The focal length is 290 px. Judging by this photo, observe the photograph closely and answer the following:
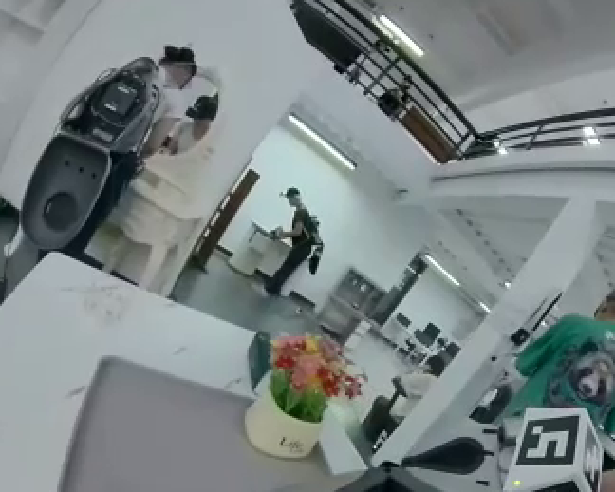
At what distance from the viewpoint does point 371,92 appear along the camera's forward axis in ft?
11.994

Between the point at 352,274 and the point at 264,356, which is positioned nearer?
the point at 264,356

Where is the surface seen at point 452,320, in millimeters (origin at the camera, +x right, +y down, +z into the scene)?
(3089, 1502, 5475)

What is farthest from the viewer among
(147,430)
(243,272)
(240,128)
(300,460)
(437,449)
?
(243,272)

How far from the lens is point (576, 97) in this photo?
292.2 cm

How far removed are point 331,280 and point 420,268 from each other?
6.783 feet

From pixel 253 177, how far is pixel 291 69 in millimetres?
1599

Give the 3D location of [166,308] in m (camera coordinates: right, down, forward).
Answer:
(-0.337, 0.132, 0.667)

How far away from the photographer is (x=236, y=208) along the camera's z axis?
3531mm

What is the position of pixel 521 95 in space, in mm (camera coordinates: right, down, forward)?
(3141, -2637, 3759)

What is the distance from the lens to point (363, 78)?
3.778 m

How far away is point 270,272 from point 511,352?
361.6cm

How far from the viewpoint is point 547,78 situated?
3.203 m

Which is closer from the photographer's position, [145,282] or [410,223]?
[145,282]

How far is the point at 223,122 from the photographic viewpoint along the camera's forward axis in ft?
6.605

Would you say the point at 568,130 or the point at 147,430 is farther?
the point at 568,130

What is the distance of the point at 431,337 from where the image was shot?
5.395 metres

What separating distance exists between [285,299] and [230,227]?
1355 mm

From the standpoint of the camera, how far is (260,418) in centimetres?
39.5

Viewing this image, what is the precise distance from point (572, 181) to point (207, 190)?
252.8 cm

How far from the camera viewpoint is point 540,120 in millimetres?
2590

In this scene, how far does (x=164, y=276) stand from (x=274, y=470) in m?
1.935

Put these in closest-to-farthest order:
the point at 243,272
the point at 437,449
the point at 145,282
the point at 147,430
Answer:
the point at 437,449
the point at 147,430
the point at 145,282
the point at 243,272
